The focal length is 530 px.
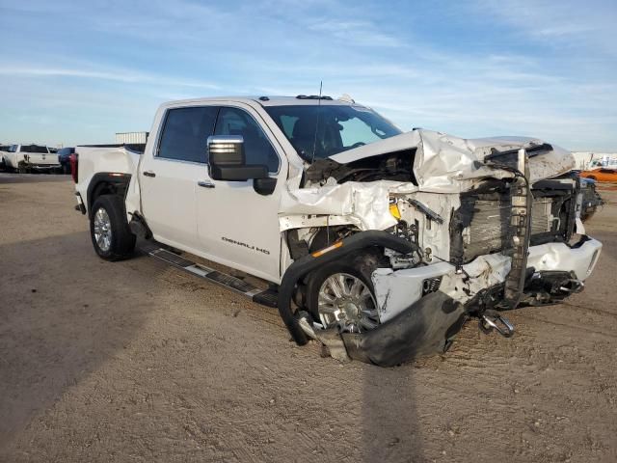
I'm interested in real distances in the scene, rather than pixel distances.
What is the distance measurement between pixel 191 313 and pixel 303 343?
143cm

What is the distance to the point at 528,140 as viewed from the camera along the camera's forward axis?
4.16 m

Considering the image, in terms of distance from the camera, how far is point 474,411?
326cm

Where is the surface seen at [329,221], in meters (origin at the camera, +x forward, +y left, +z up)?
(3.85, -0.15, 0.07)

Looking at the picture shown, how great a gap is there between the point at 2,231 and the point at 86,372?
6.76 m

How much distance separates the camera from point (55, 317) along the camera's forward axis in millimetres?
4938

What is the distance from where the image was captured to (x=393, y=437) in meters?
2.98

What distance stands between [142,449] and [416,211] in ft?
7.31

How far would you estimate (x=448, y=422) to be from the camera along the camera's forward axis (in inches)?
123

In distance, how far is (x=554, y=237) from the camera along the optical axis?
173 inches

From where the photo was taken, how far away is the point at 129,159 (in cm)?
655

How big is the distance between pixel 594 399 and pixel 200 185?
3682 mm

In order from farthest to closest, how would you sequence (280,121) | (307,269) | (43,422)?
(280,121)
(307,269)
(43,422)

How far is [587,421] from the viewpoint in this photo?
315 centimetres

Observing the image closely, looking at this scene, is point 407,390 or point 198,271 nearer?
point 407,390

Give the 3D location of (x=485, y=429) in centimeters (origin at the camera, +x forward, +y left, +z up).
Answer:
(305, -102, -114)

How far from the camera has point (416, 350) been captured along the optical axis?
140 inches

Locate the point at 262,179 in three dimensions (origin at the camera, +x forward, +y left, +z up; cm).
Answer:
(439, 38, 43)

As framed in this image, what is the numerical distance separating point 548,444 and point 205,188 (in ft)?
11.5

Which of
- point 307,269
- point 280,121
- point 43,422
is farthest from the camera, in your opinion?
point 280,121

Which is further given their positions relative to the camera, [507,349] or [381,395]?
[507,349]

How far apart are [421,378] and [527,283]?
40.9 inches

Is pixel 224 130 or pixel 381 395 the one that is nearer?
pixel 381 395
